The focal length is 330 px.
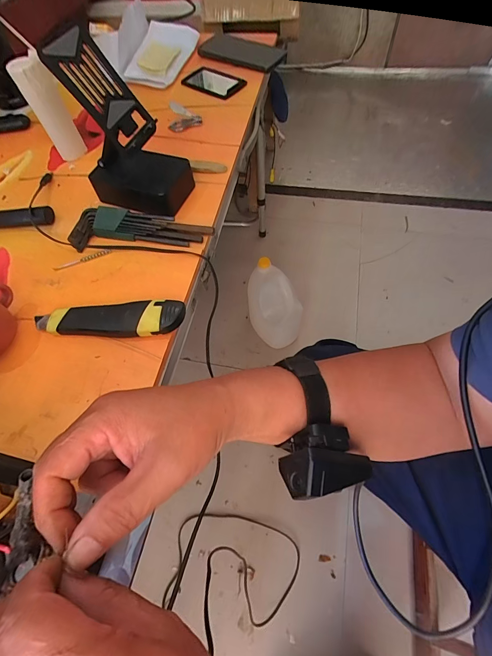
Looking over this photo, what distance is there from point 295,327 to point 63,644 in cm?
74.4

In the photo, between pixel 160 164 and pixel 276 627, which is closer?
pixel 160 164

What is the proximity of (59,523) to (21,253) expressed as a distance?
0.36 meters

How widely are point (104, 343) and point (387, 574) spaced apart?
2.297 ft

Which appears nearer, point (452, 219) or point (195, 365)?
point (195, 365)

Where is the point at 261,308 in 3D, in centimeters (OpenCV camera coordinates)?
(3.9, -4.7, 79.7)

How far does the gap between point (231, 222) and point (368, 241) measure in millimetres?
455

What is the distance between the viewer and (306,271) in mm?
1025

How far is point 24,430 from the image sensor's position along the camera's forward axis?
0.30 m

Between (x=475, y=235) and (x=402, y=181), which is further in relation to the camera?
(x=402, y=181)

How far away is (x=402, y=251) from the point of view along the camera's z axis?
1.02 metres

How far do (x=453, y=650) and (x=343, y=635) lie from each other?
18.0cm

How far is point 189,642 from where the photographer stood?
5.79 inches

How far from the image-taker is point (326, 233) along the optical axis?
1.08 meters

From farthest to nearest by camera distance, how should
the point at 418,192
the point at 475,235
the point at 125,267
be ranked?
the point at 418,192, the point at 475,235, the point at 125,267

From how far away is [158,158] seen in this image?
428 millimetres

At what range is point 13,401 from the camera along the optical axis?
0.31 metres

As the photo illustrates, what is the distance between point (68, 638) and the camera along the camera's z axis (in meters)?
0.12

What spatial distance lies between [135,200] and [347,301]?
706mm

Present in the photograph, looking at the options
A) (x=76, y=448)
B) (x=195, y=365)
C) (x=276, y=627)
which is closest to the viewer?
(x=76, y=448)

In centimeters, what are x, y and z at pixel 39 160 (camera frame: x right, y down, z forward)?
(-32.3, -26.2, 50.9)

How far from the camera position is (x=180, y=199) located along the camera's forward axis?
43.6 cm

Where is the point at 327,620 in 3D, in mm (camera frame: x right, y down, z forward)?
(155, 557, 619)
